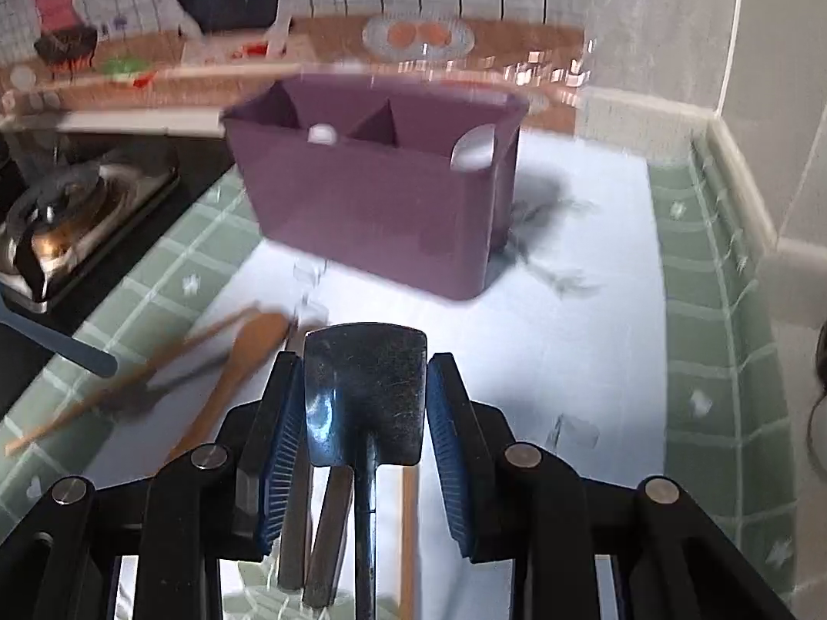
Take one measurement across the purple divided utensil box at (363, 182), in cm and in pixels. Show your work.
True size ≈ 13.0 cm
Edge pixels: (350, 265), (380, 78)
Size in pixels = √((380 − 350)² + (265 − 78)²) = 189 px
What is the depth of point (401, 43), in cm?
45.7
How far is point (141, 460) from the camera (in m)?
0.226
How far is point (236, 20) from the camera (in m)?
0.511
